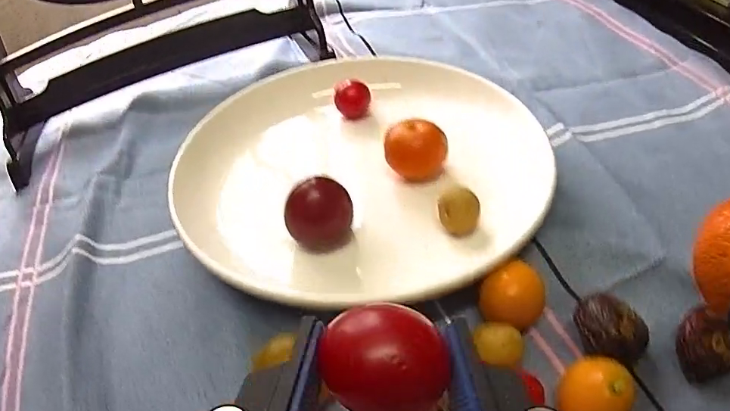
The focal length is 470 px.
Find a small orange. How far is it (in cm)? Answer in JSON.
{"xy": [512, 291], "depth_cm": 22.0}
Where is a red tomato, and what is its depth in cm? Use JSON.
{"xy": [382, 359], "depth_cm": 9.9}
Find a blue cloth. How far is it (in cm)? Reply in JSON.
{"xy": [54, 312], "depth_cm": 24.6}
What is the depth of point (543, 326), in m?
0.236
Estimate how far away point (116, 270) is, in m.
0.272
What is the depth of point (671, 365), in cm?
20.7
